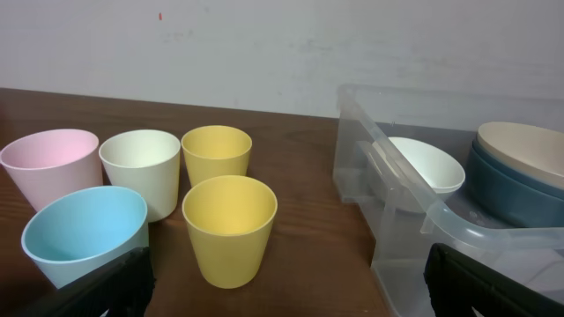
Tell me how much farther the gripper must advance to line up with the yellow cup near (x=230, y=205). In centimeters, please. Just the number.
15.5

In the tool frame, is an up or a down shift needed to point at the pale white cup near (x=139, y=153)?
down

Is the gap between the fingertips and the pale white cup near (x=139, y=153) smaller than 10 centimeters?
No.

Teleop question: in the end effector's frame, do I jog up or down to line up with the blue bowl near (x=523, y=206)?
down

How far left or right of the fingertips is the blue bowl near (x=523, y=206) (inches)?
11.3 right

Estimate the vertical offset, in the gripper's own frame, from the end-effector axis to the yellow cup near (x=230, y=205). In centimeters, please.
8.8 down

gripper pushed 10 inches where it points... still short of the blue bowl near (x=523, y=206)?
No.

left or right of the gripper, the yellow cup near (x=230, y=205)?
left

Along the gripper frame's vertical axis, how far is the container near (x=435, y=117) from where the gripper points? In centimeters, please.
5.2 down

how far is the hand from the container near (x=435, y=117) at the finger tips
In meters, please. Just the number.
0.387

